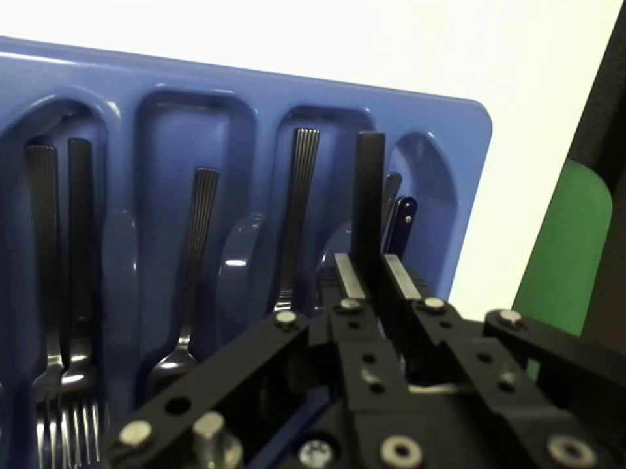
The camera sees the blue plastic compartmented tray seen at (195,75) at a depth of 19.5 cm.
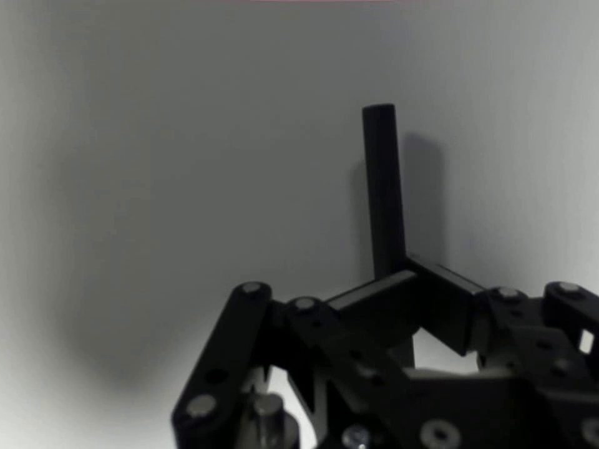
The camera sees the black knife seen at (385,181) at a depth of 14.8 cm.
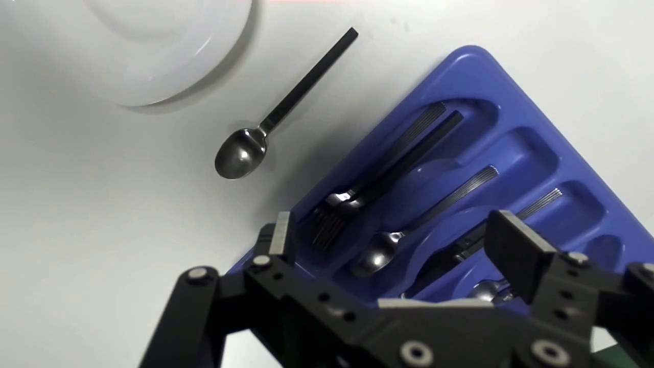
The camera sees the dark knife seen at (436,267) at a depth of 39.1 cm.
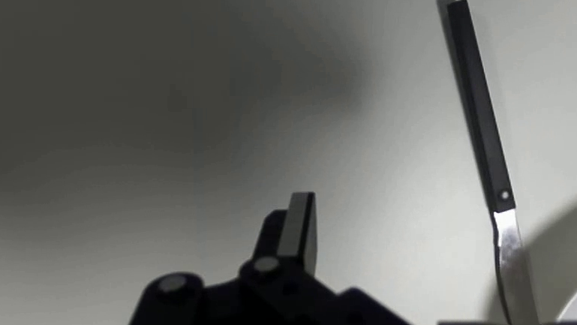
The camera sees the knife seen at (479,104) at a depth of 25.5 cm.
